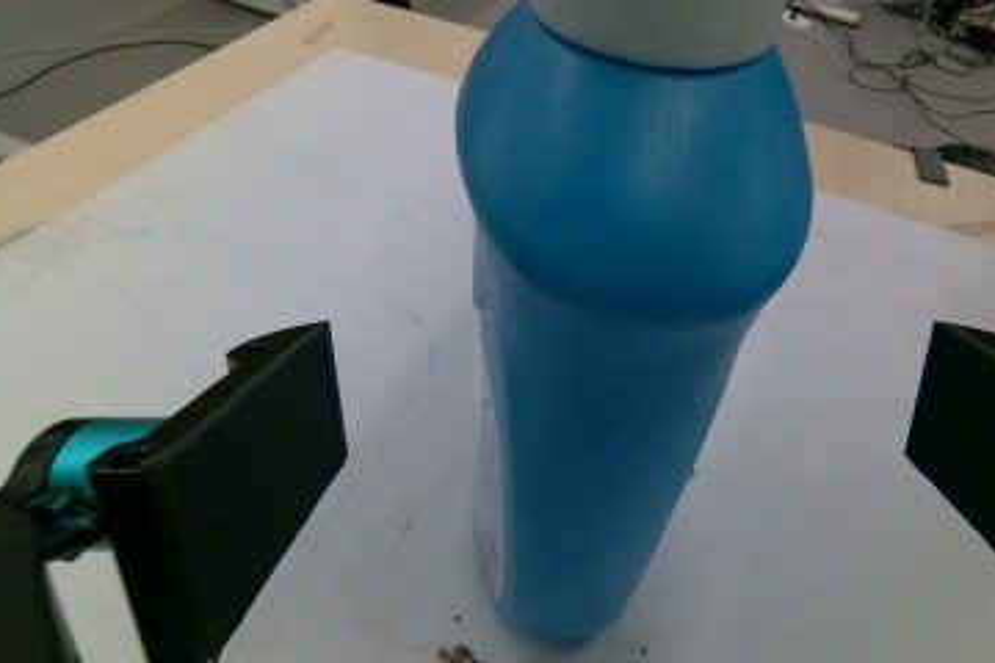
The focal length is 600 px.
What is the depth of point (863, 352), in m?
0.286
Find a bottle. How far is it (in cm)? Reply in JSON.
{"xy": [634, 158], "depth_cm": 7.2}
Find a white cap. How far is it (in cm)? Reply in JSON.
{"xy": [664, 34], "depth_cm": 6.8}
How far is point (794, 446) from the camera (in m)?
0.246
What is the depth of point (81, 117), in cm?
121.9
